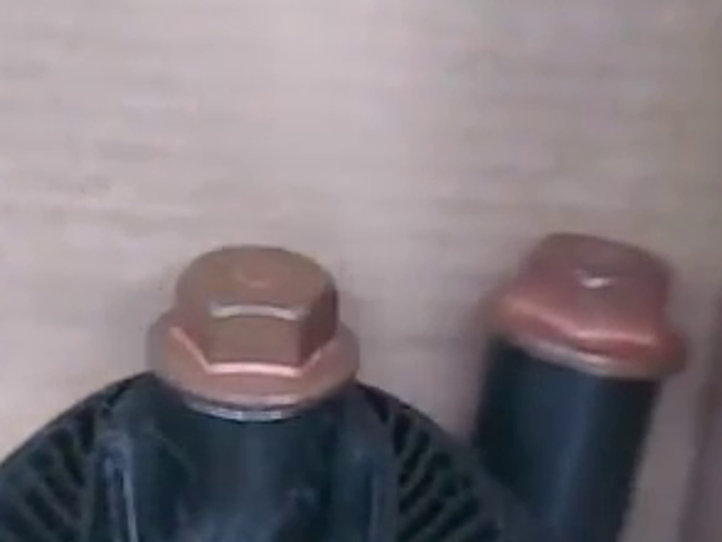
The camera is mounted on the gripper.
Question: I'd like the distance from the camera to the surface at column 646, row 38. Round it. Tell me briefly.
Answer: 5 in or so.

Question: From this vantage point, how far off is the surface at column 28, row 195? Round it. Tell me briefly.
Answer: Estimated at 5 in.

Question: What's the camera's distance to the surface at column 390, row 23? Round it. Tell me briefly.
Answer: About 5 in.

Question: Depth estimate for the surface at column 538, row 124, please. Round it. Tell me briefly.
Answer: 5 in.

